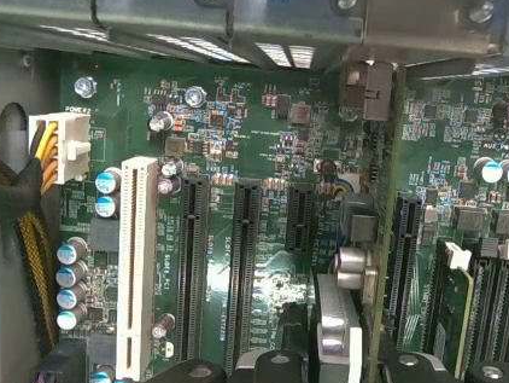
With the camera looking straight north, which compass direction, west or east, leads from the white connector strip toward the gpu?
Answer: east
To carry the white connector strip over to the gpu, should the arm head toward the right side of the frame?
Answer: yes
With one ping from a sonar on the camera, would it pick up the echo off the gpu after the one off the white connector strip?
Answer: no
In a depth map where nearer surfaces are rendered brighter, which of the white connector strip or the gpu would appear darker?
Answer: the white connector strip
